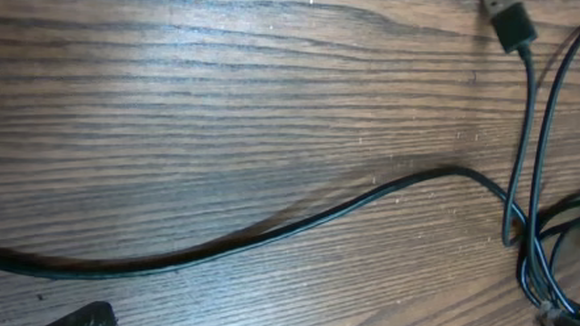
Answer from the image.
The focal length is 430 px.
Q: Give me the range from the camera to the spot at (x=58, y=313). Give it in inches. Just the number.
A: 6.9
Q: Depth reading at the spot at (x=150, y=147)? Give it in inches. Just the number.
A: 6.6
Q: Find the depth of the spot at (x=514, y=104). Give it in inches. Just the number.
A: 8.8
Q: How far are the spot at (x=150, y=284) and the spot at (x=58, y=313) from each other? Give it in inches. Just the number.
A: 1.4
Q: What distance is the spot at (x=558, y=193) from the camera at? Give it in inches. Just the number.
A: 10.2
Q: Depth reading at the spot at (x=579, y=271)? Give it in inches. Just the number.
A: 11.6
